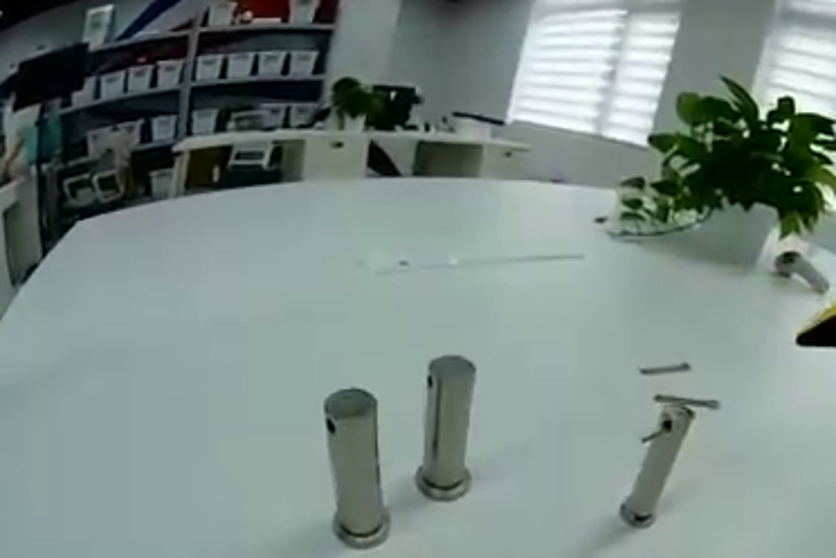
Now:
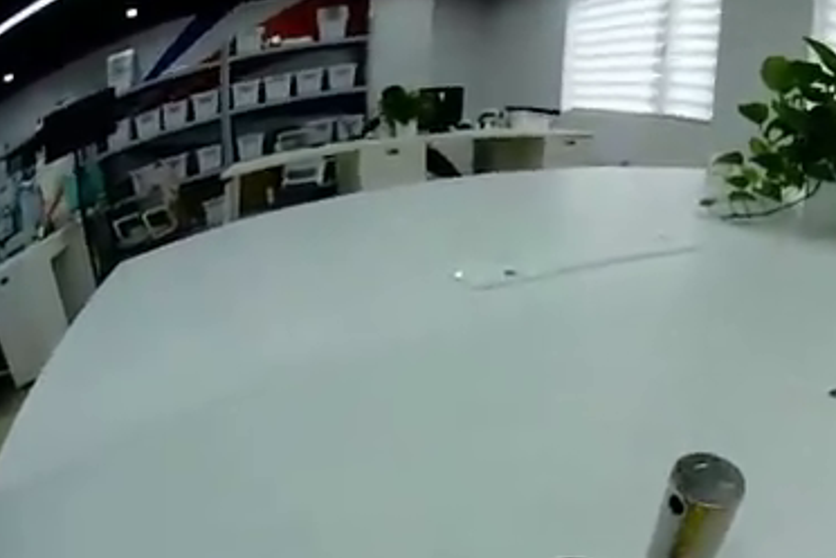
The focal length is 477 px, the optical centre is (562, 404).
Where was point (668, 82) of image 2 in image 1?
[612, 105]
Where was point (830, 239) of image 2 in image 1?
[717, 261]
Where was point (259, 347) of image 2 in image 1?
[198, 301]
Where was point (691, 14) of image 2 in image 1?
[645, 42]
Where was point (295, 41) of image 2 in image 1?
[265, 21]
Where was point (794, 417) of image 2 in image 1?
[598, 382]
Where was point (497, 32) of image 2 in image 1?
[459, 37]
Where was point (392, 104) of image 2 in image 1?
[344, 97]
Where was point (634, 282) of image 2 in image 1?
[505, 278]
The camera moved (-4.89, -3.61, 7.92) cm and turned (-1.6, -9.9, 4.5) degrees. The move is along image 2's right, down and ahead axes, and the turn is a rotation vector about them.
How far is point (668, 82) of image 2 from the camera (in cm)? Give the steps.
Match in image 1: (612, 105)
Lens distortion: too large to triangulate
Estimated depth ≈ 272.7 cm
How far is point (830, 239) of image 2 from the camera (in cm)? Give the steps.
Match in image 1: (717, 261)
Lens distortion: too large to triangulate
Estimated depth ≈ 65.5 cm
